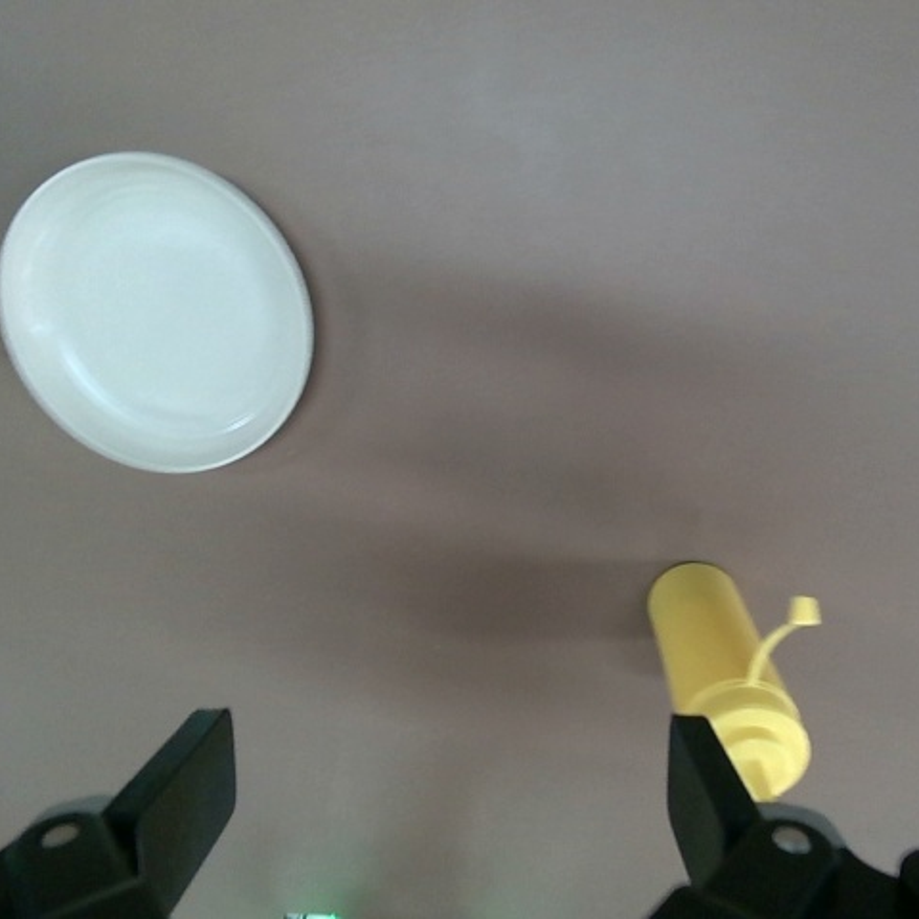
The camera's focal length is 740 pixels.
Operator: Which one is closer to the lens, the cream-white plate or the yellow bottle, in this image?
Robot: the yellow bottle
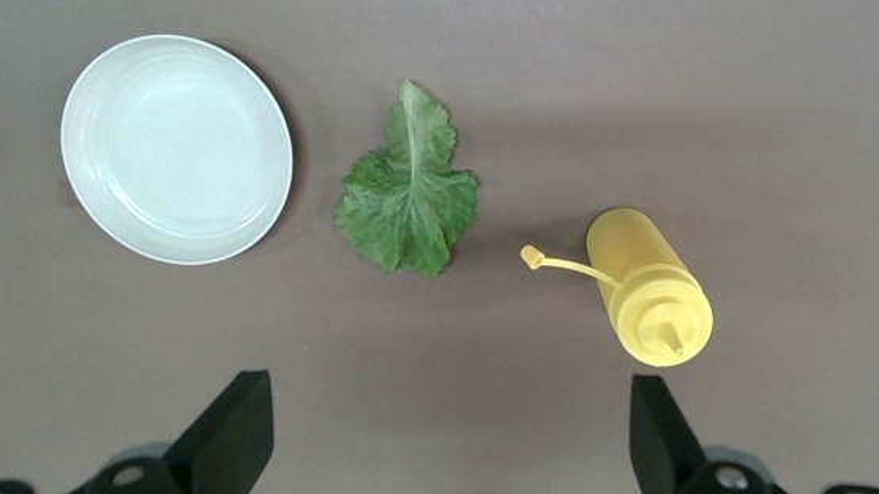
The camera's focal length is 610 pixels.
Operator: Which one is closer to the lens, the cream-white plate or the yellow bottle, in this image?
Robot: the yellow bottle
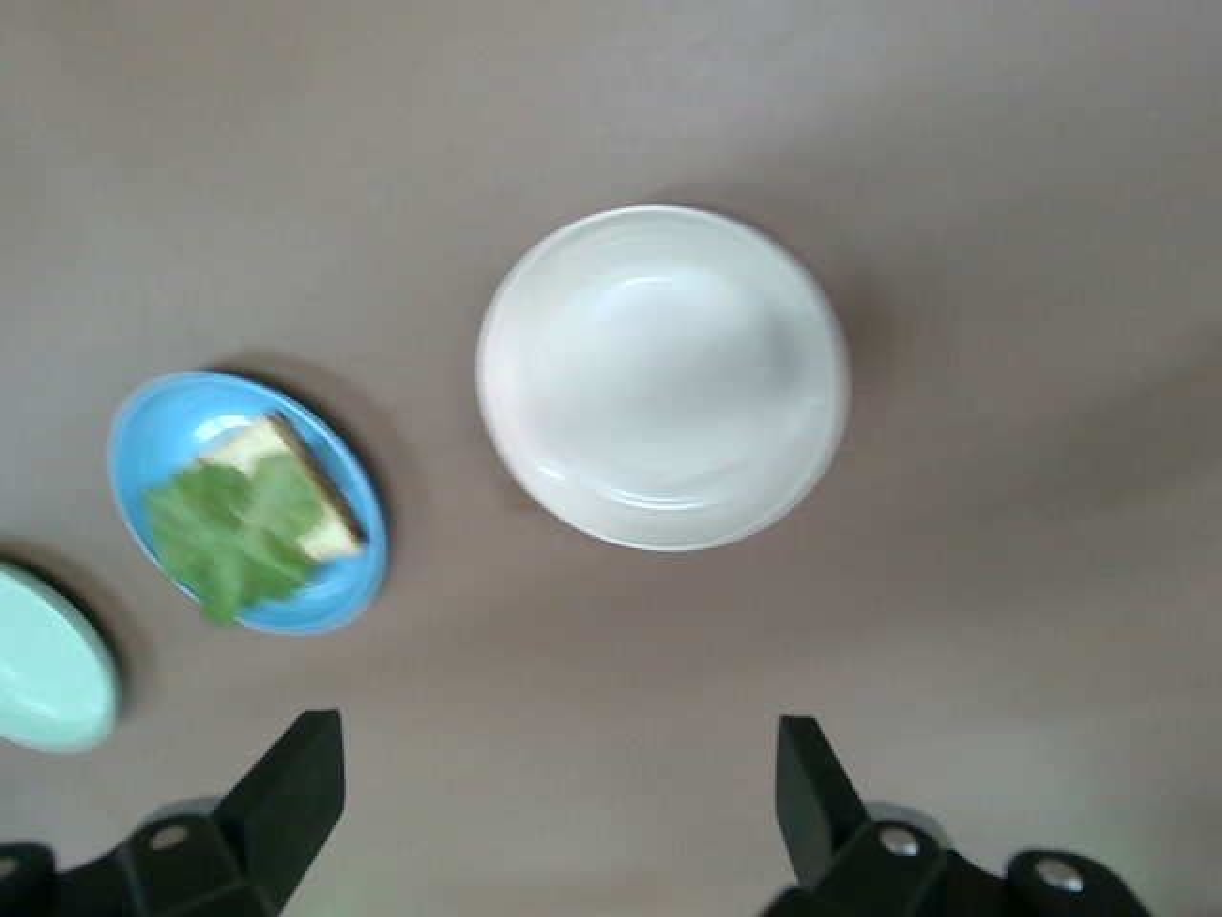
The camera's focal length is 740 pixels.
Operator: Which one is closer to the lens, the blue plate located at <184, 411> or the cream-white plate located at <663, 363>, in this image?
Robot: the cream-white plate
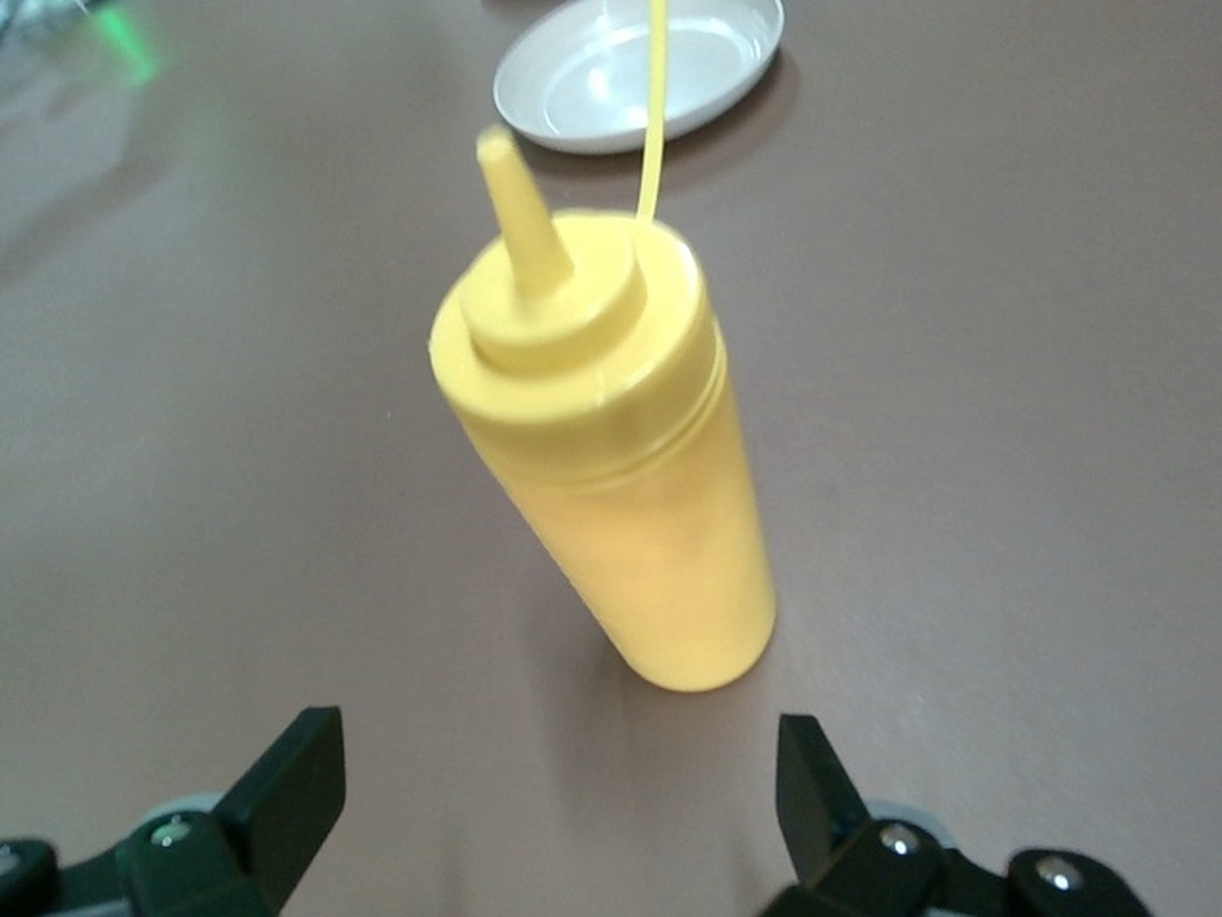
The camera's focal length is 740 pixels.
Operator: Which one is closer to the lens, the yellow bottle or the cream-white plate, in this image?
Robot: the yellow bottle
